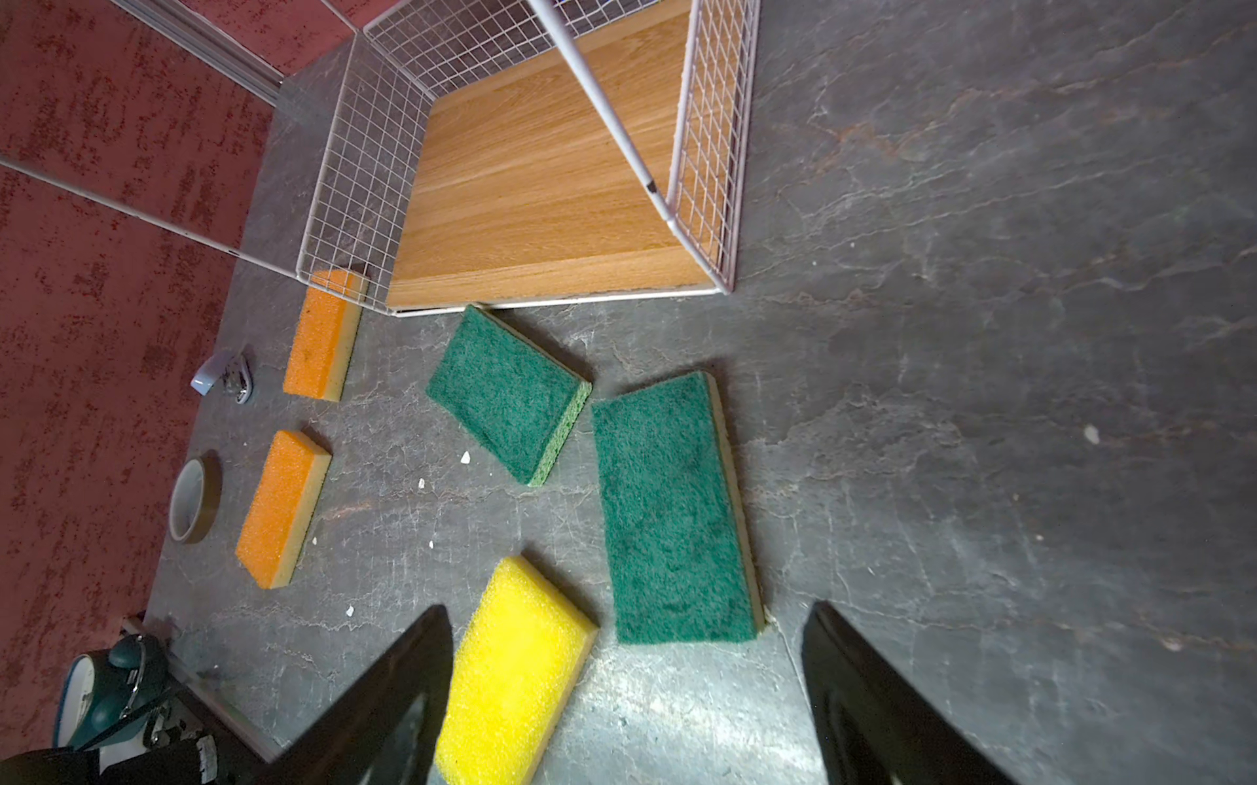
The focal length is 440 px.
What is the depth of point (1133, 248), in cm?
16.6
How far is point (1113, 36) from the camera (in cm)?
18.1
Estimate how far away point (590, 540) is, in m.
0.261
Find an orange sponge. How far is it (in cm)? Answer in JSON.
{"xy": [268, 549], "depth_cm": 39.1}
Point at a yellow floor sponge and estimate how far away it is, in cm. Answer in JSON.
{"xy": [526, 647], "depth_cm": 24.5}
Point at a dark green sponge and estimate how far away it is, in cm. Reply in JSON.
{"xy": [678, 549], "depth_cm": 21.4}
